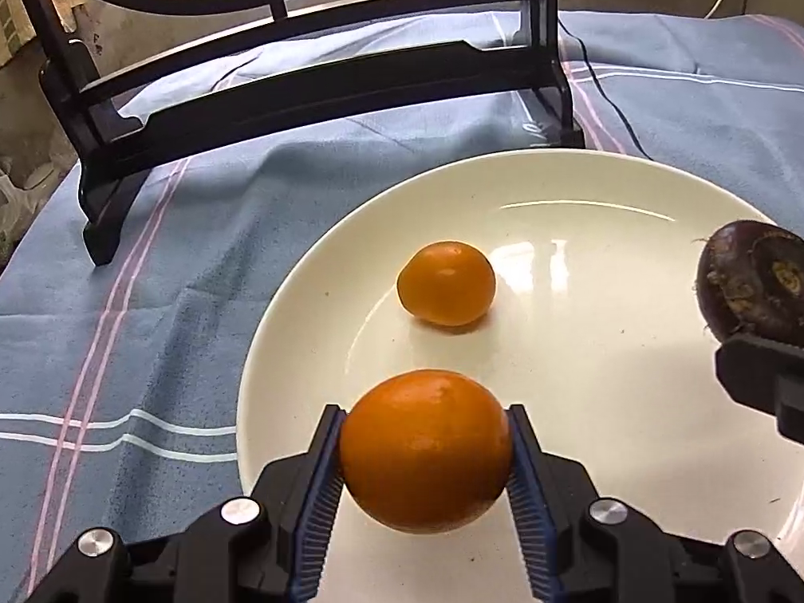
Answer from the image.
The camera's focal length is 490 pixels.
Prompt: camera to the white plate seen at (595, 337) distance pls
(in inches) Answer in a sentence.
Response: Looking through the camera, the white plate seen at (595, 337) is about 8.0 inches away.

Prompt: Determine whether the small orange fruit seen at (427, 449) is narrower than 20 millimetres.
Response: no

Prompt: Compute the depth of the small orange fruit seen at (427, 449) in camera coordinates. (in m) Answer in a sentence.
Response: The distance from the camera to the small orange fruit seen at (427, 449) is 0.093 metres.

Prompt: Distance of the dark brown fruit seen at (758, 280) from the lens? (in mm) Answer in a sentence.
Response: From the viewpoint of this photo, the dark brown fruit seen at (758, 280) is 99 millimetres away.

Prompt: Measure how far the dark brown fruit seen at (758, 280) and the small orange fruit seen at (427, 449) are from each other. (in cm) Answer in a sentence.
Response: Measured point to point, the dark brown fruit seen at (758, 280) and the small orange fruit seen at (427, 449) are 8.8 centimetres apart.

